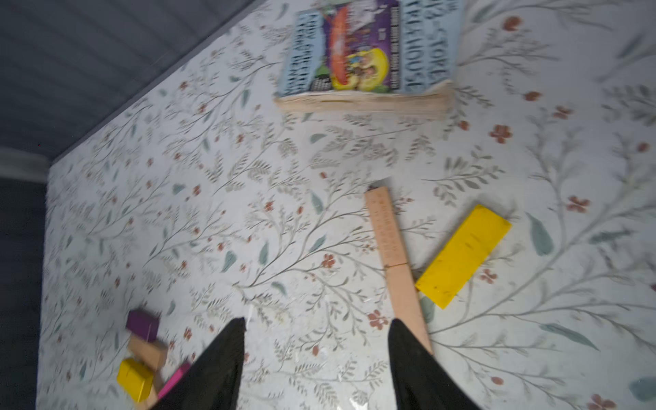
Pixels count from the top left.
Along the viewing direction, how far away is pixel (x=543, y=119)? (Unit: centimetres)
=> Approximately 20.7 cm.
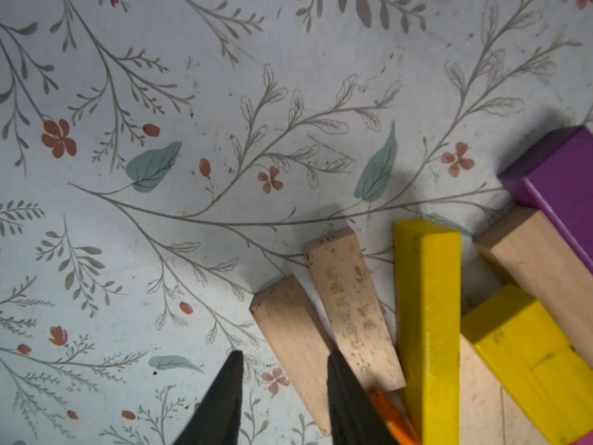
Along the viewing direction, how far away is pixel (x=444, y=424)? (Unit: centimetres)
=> Approximately 10.8 cm.
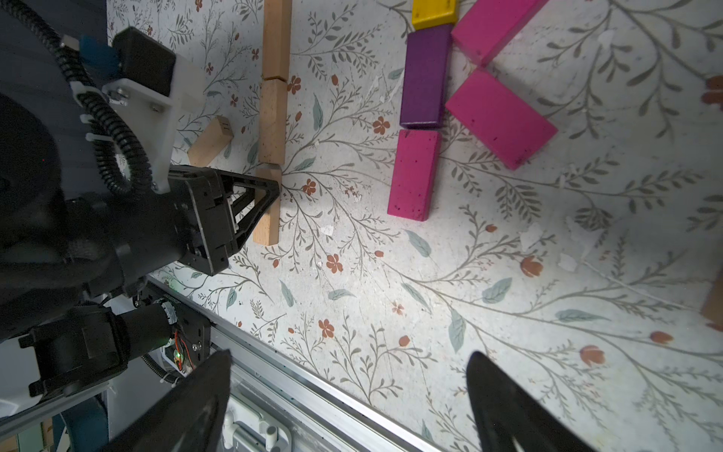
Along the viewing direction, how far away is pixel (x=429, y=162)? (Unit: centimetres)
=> Approximately 17.9 cm.
